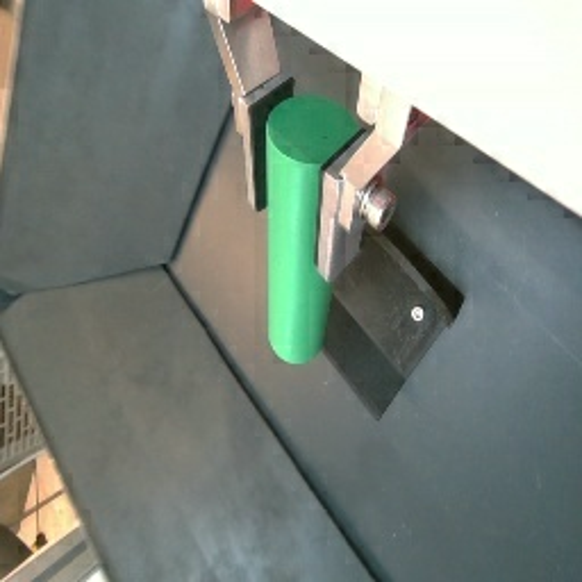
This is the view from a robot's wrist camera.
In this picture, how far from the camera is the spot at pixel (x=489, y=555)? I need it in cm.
31.4 cm
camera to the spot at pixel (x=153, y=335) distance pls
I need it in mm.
458 mm
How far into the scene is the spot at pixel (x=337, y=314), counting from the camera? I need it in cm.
35.1 cm
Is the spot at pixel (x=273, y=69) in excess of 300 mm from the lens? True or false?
false
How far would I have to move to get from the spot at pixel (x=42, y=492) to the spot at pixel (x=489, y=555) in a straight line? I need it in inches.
117.3 in
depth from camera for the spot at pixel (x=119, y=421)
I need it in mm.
422 mm
